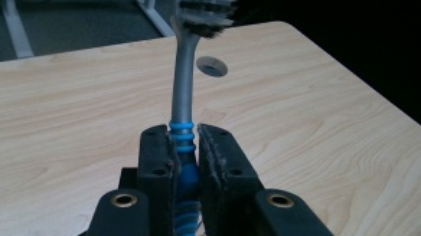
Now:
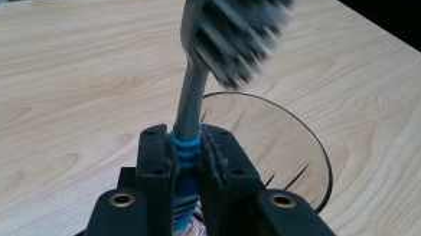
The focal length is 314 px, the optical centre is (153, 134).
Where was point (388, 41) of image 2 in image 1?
[375, 100]
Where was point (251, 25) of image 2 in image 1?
moved
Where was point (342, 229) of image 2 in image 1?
out of view
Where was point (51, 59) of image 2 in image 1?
[66, 118]
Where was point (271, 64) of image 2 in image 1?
[264, 124]
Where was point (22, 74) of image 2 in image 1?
[40, 133]
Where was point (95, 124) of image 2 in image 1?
[104, 185]
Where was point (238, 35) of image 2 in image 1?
moved
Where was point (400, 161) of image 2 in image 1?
[375, 226]
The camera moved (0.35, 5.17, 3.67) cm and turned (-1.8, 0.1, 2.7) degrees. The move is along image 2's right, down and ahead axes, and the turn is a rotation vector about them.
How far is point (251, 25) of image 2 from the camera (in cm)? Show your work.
In image 1: it moved, so can't triangulate
Estimated depth: about 7.0 cm
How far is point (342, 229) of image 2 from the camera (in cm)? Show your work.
In image 1: out of view, so can't triangulate
Estimated depth: about 24.3 cm
